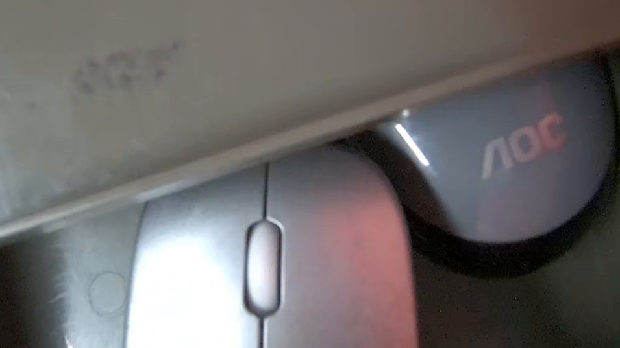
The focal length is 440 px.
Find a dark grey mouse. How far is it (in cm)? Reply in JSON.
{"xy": [495, 161], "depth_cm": 8.8}
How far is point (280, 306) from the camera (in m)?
0.089
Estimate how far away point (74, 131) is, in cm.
6.3
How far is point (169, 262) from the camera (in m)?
0.090
